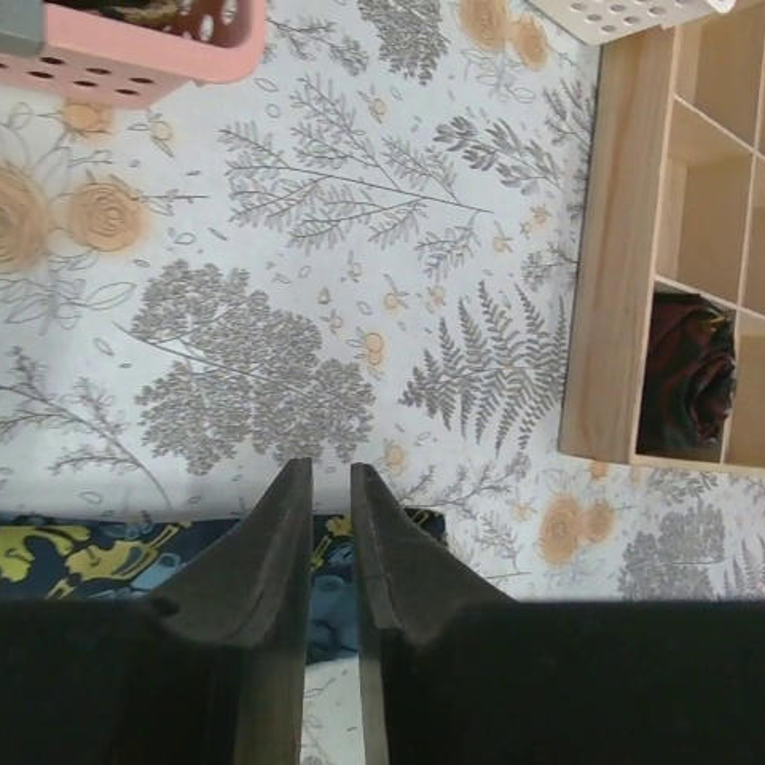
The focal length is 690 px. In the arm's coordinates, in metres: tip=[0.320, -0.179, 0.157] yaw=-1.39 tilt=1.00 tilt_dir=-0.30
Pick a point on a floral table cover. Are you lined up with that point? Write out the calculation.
Floral table cover: at (39, 303)
Spot straight below the gripper: (113, 425)
Gap right in the picture: about -0.028 m
Gap up in the picture: about 0.047 m
Picture right, in the arm's axes = (cos(yaw), sin(yaw)) = (cos(-1.39), sin(-1.39)) = (0.180, -0.984)
Picture up, in the arm's axes = (-sin(yaw), cos(yaw)) = (0.984, 0.180)
Move = gap right * picture right + gap up * picture up = -0.028 * (0.180, -0.984) + 0.047 * (0.984, 0.180) = (0.041, 0.036) m
Target = tip + move = (0.320, -0.179) + (0.041, 0.036) = (0.361, -0.143) m
Distance to move = sqrt(0.041^2 + 0.036^2) = 0.055 m
Lined up (within 0.02 m)? 0.055 >= 0.02, so no
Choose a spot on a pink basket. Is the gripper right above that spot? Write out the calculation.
Pink basket: at (212, 47)
Spot straight below the gripper: (113, 425)
Gap right in the picture: about 0.002 m
Gap up in the picture: about 0.118 m
Picture right, in the arm's axes = (cos(yaw), sin(yaw)) = (cos(-1.39), sin(-1.39)) = (0.180, -0.984)
Picture up, in the arm's axes = (-sin(yaw), cos(yaw)) = (0.984, 0.180)
Move = gap right * picture right + gap up * picture up = 0.002 * (0.180, -0.984) + 0.118 * (0.984, 0.180) = (0.116, 0.019) m
Target = tip + move = (0.320, -0.179) + (0.116, 0.019) = (0.436, -0.160) m
Distance to move = sqrt(0.116^2 + 0.019^2) = 0.118 m
Lined up (within 0.02 m)? 0.118 >= 0.02, so no
